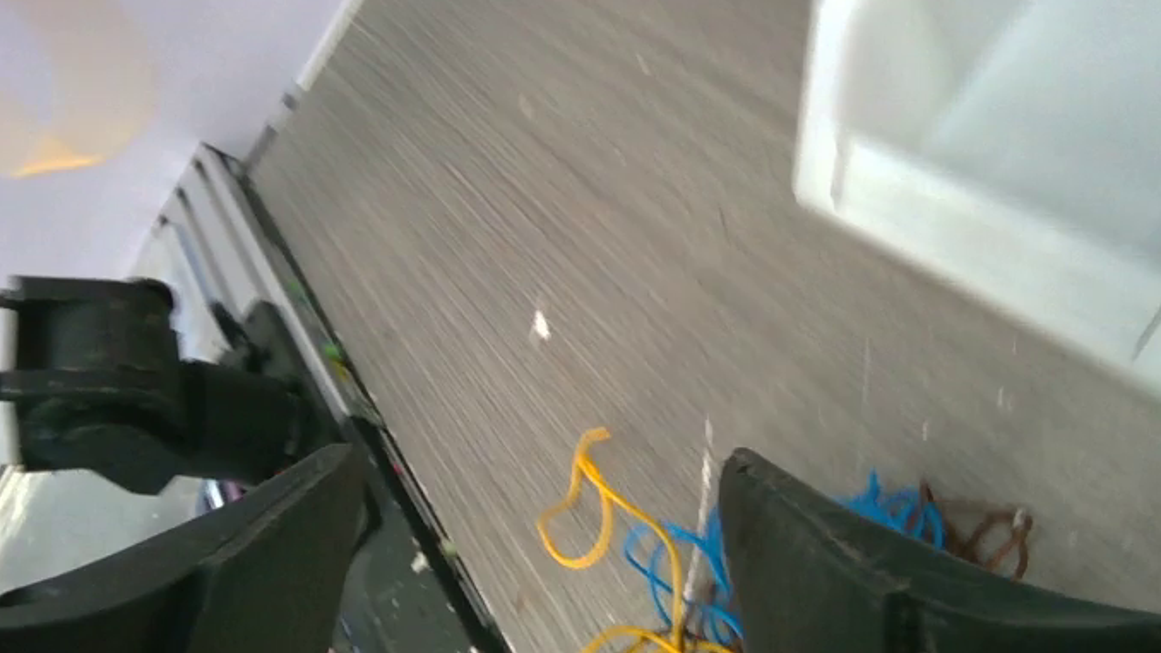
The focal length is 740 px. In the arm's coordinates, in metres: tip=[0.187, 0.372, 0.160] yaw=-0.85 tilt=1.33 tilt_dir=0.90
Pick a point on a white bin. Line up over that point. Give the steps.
White bin: at (1045, 95)
Going straight down, the gripper lands at: (775, 548)
Gap right in the image ≈ 0.106 m
Gap up in the image ≈ 0.124 m
Image right, in the arm's axes = (cos(yaw), sin(yaw)) = (cos(-0.85), sin(-0.85)) = (0.660, -0.751)
Image up, in the arm's axes = (-sin(yaw), cos(yaw)) = (0.751, 0.660)
Move = gap right · image right + gap up · image up = 0.106 · (0.660, -0.751) + 0.124 · (0.751, 0.660) = (0.163, 0.002) m
New position = tip + move = (0.187, 0.372) + (0.163, 0.002) = (0.350, 0.374) m
Length of the move = √(0.163² + 0.002²) = 0.163 m
Lined up before the move (within 0.02 m)? 0.163 ≥ 0.02, so no
